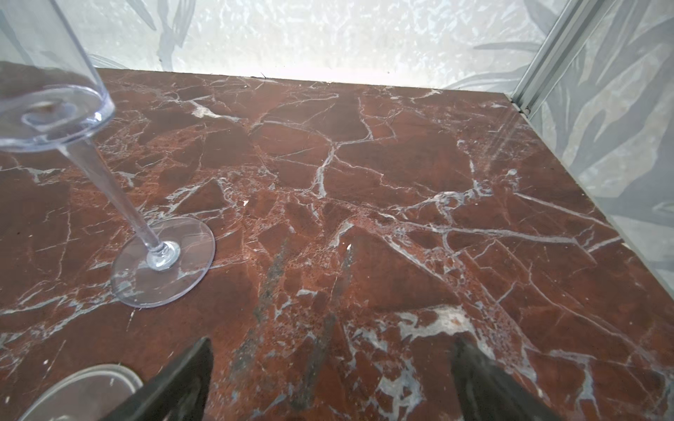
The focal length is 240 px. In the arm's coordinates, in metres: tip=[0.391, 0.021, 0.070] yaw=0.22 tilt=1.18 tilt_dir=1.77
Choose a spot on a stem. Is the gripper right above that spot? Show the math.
Stem: pixel (80, 151)
Spot straight below the gripper: (322, 375)
Offset right in the image ≈ -0.108 m
Offset up in the image ≈ 0.064 m
Image right, in the arm's axes = (cos(yaw), sin(yaw)) = (cos(0.22), sin(0.22)) = (0.976, 0.218)
Image up, in the arm's axes = (-sin(yaw), cos(yaw)) = (-0.218, 0.976)
Move = offset right × image right + offset up × image up = -0.108 × (0.976, 0.218) + 0.064 × (-0.218, 0.976) = (-0.119, 0.039) m
Goal = tip + move = (0.391, 0.021) + (-0.119, 0.039) = (0.272, 0.060) m
Distance to move = √((-0.119)² + 0.039²) = 0.125 m
Lined up (within 0.02 m)? 0.125 ≥ 0.02, so no
